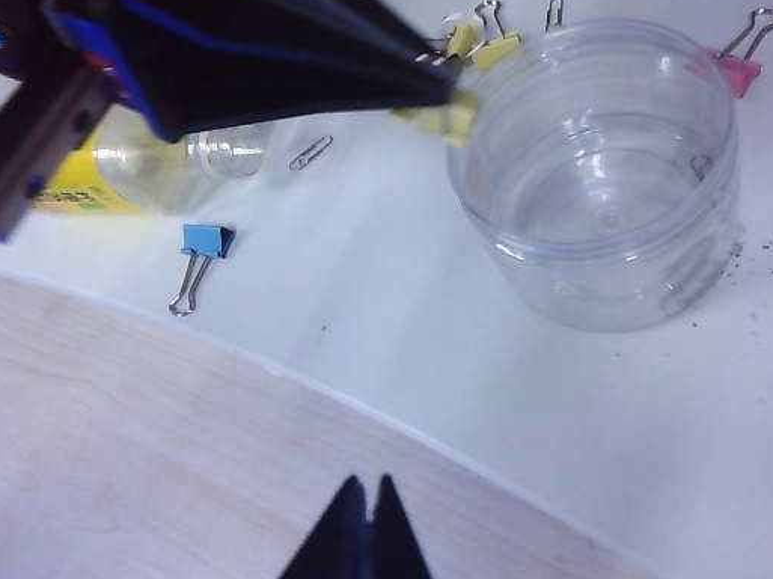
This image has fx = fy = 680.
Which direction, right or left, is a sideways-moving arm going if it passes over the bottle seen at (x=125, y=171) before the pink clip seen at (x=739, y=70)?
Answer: right
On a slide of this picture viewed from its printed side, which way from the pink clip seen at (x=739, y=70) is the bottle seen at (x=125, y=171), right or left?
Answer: left
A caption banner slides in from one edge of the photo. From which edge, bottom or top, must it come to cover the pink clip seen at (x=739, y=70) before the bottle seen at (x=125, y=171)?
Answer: top
